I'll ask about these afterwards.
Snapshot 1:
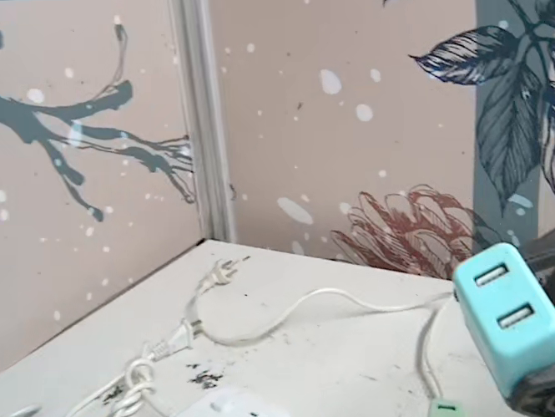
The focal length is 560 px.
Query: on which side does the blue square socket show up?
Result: Right
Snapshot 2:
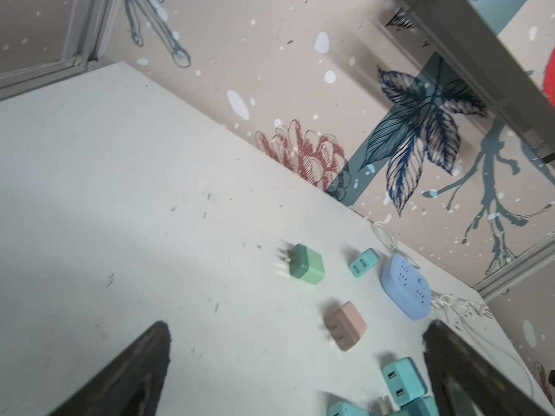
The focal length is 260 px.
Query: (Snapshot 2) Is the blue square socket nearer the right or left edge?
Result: Right
